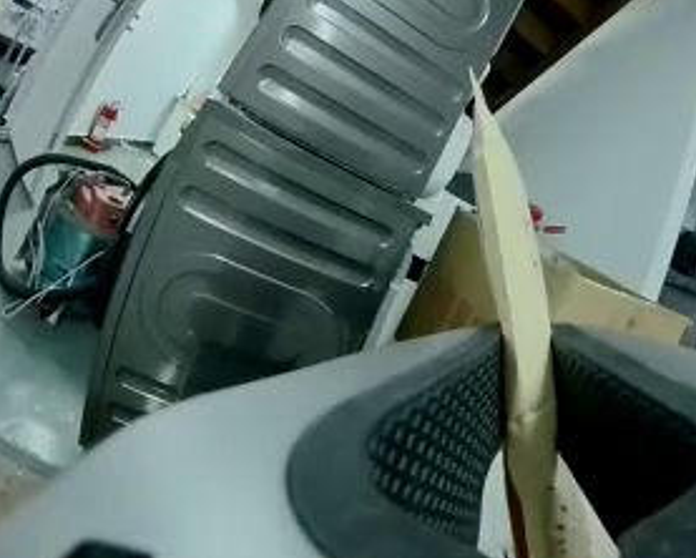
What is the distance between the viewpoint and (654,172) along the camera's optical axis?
3.381ft

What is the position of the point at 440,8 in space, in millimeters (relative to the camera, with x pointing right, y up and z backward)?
(166, 599, -704)

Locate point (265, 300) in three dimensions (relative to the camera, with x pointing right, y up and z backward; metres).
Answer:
(-0.169, -0.046, -0.861)

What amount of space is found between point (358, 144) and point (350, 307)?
354mm

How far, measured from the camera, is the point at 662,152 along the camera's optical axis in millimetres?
1007

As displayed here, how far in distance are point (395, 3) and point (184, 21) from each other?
10.679 ft

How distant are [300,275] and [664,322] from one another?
0.873 m

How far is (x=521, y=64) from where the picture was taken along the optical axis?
1.847 meters

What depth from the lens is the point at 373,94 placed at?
2.466 feet

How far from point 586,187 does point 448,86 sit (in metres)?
0.976

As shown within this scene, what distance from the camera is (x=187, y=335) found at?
86.1 centimetres

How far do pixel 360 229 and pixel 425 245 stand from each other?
71.6 cm

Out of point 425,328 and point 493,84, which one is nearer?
point 425,328

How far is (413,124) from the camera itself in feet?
2.570

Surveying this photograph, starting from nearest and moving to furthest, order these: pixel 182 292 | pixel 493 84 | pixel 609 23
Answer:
pixel 182 292
pixel 609 23
pixel 493 84

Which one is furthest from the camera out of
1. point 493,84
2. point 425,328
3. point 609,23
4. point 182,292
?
point 493,84

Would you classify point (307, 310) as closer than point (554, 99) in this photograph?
Yes

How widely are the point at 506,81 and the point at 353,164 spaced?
1.730 metres

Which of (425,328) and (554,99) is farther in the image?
(554,99)

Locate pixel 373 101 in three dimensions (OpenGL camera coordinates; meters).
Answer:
(0.034, 0.362, -0.757)

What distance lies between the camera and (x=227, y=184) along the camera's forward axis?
77.6 centimetres

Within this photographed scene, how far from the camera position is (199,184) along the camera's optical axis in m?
0.770

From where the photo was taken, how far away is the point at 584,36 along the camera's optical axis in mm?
1398
